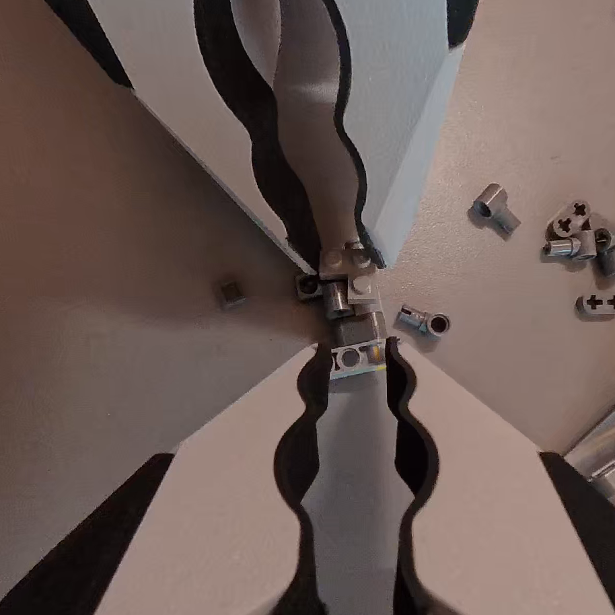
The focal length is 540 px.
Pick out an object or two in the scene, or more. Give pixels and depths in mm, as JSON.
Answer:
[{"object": "assembly", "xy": [352, 305], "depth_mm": 157}]

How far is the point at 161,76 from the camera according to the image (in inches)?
4.79

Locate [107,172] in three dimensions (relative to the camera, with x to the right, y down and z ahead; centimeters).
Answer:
(-5.6, -3.6, 17.5)

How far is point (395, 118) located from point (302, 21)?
92 millimetres

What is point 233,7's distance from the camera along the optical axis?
0.133 meters

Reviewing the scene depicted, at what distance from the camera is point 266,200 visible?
13.8cm

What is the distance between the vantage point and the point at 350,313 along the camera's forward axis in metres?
0.161

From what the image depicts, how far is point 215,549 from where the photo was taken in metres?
0.072

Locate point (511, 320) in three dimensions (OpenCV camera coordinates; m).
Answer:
(0.068, 0.006, 0.172)

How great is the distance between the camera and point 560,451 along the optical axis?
0.536ft

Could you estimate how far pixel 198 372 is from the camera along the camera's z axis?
0.164 metres

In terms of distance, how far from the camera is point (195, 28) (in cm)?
11.3
